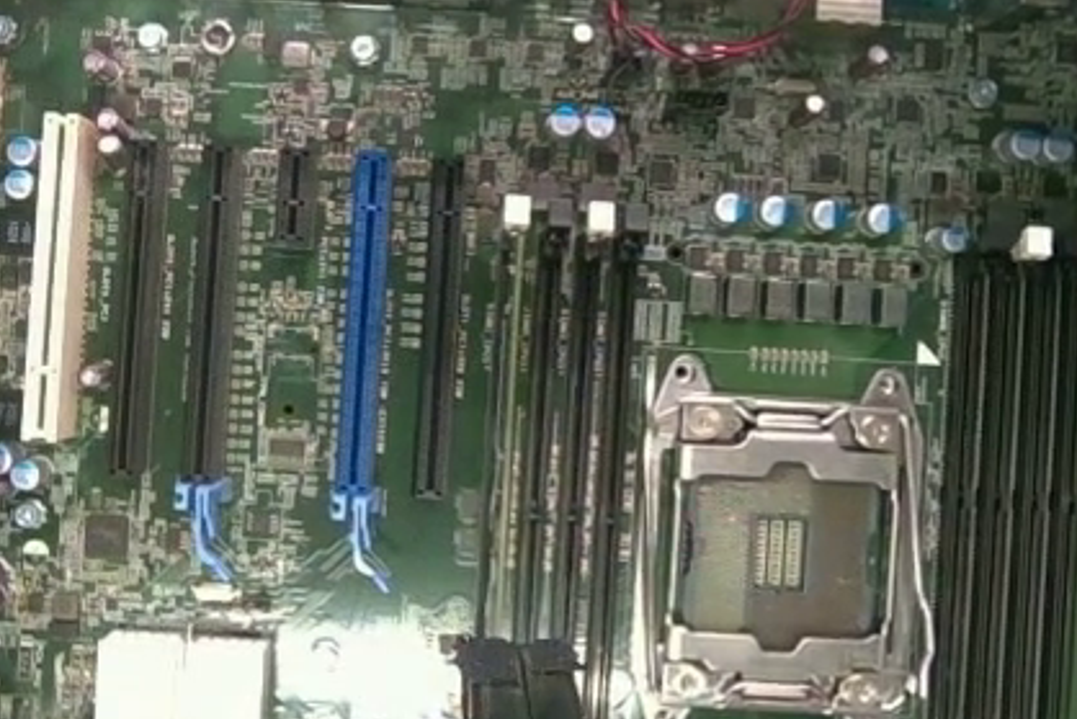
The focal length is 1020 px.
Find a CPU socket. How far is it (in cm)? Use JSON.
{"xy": [781, 586], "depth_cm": 27.3}
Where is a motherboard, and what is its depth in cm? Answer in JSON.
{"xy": [392, 333], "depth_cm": 27.6}
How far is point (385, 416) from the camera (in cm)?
27.6
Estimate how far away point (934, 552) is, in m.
0.275
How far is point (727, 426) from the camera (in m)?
0.274
